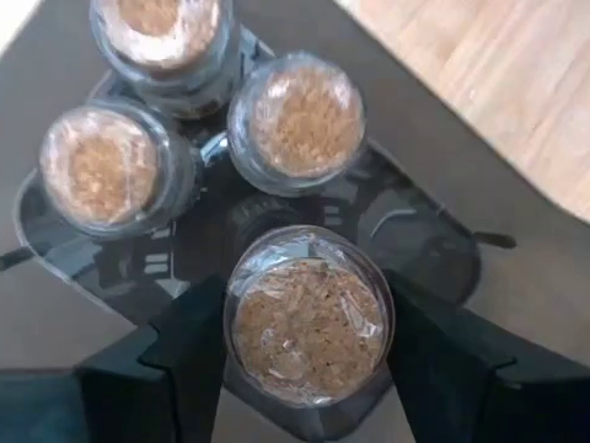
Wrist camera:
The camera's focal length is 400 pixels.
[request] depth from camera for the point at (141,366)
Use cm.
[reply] The depth of the point at (141,366) is 5.8 centimeters.
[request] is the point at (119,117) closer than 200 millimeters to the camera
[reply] Yep
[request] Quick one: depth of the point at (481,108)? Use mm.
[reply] The point at (481,108) is at a depth of 180 millimeters.
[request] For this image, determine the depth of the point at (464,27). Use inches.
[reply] The point at (464,27) has a depth from the camera of 6.9 inches.
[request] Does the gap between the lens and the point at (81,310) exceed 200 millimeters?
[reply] Nope
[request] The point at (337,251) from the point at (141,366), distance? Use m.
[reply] Straight-line distance, the point at (337,251) to the point at (141,366): 0.046 meters.
